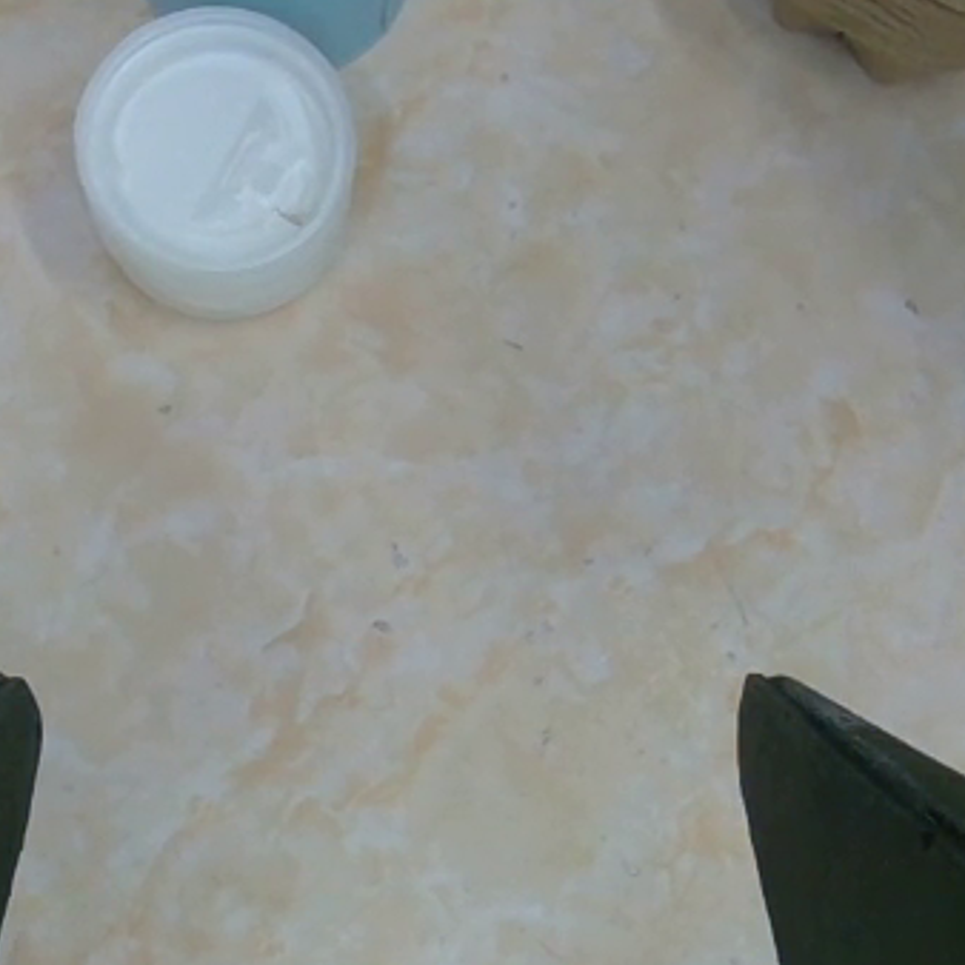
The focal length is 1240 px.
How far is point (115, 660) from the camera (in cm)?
42.2
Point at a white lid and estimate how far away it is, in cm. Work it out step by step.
Position in the image: (215, 121)
Endpoints: (215, 9), (215, 315)
Size in pixels = 315 - 9 = 306 px
Actual size ≈ 10.2 cm
Depth = focal length * actual size / size in pixels = 1240 * 10.2 / 306 = 41.3 cm
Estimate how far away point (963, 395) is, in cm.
46.8
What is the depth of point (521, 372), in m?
0.456
